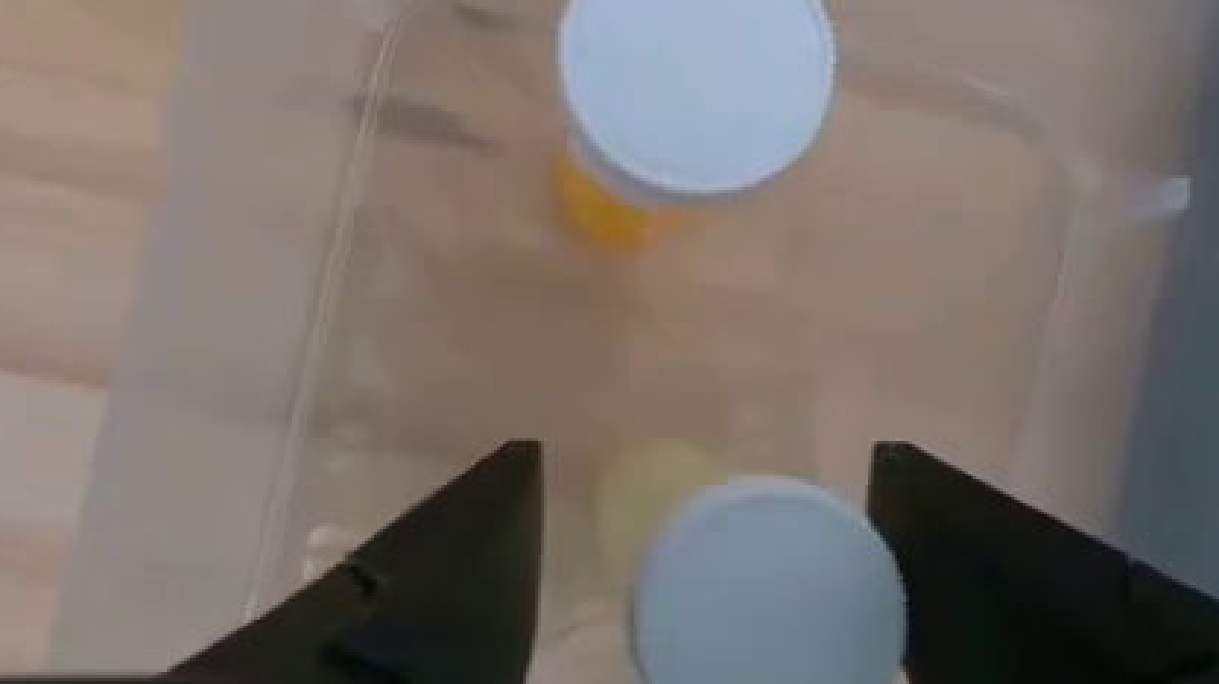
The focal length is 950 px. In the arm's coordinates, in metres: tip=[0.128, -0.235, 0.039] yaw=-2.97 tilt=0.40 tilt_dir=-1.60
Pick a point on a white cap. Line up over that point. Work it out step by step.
White cap: pixel (697, 42)
Going straight down, the gripper lands at: (725, 477)
Error right in the image ≈ -0.007 m
Error up in the image ≈ 0.044 m
Image right, in the arm's axes = (cos(yaw), sin(yaw)) = (cos(-2.97), sin(-2.97)) = (-0.985, -0.171)
Image up, in the arm's axes = (-sin(yaw), cos(yaw)) = (0.171, -0.985)
Move = error right × image right + error up × image up = -0.007 × (-0.985, -0.171) + 0.044 × (0.171, -0.985) = (0.014, -0.042) m
New position = tip + move = (0.128, -0.235) + (0.014, -0.042) = (0.142, -0.277) m
Length of the move = √(0.014² + (-0.042)²) = 0.044 m
Lined up already (within 0.02 m)? 0.044 ≥ 0.02, so no
